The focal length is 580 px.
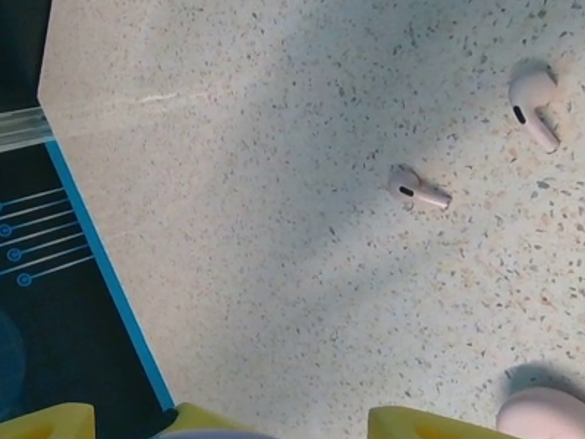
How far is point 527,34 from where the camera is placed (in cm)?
23.5

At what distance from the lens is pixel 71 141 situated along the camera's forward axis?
0.69 meters

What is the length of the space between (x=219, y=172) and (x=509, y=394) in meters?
0.25

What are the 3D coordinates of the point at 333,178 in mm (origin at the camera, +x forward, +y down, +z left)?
(343, -24, -23)

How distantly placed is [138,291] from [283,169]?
1.104 ft

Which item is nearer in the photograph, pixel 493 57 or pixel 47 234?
pixel 493 57

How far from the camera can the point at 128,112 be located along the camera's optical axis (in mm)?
536

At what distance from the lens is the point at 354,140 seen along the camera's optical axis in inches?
12.66

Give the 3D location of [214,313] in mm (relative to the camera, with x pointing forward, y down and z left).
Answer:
(509, 84, 70)

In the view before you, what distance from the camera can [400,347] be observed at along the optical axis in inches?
13.31

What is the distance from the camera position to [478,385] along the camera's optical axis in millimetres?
303

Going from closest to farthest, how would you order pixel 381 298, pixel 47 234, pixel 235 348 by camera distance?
pixel 381 298 < pixel 235 348 < pixel 47 234

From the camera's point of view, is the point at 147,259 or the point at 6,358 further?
the point at 6,358

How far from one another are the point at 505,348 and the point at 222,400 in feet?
1.09

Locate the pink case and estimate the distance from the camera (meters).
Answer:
(556, 429), 0.253 meters

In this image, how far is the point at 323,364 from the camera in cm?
40.2

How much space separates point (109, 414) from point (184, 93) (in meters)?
0.44

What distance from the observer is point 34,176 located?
30.53 inches
